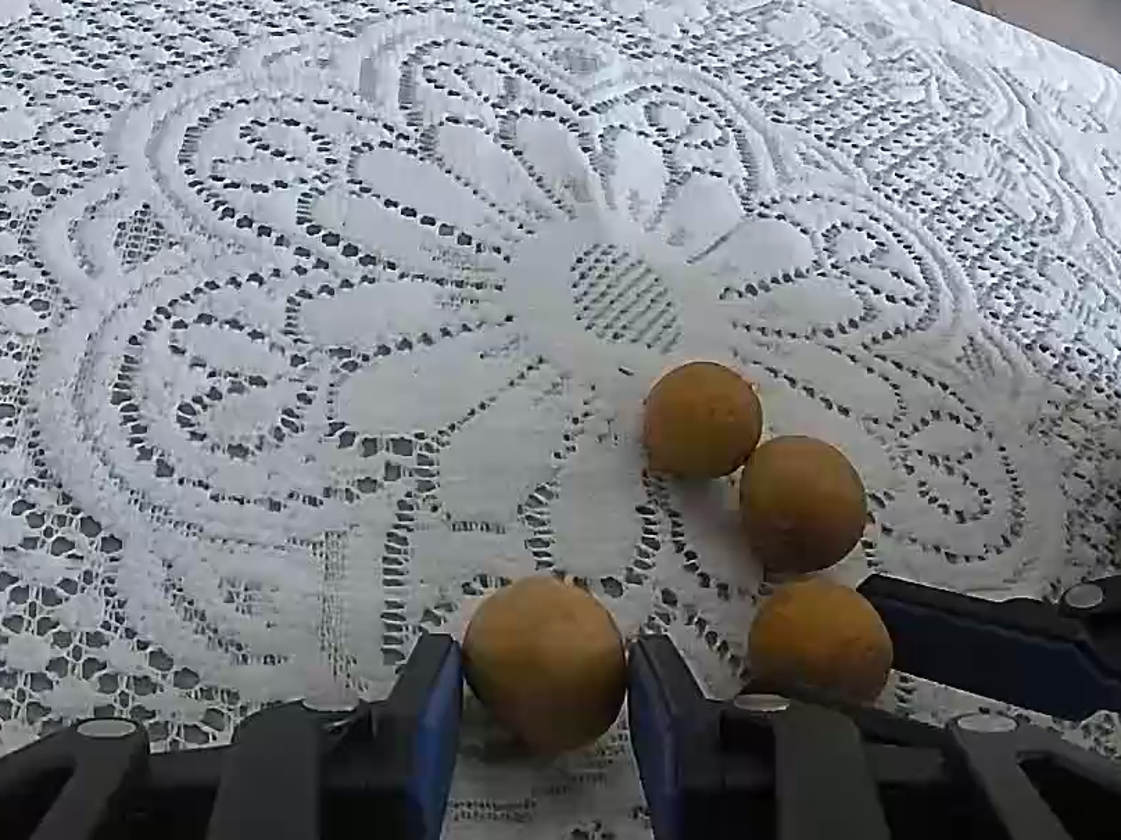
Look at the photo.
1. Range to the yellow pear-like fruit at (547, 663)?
roughly 146 millimetres
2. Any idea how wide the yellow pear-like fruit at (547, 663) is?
roughly 26 millimetres
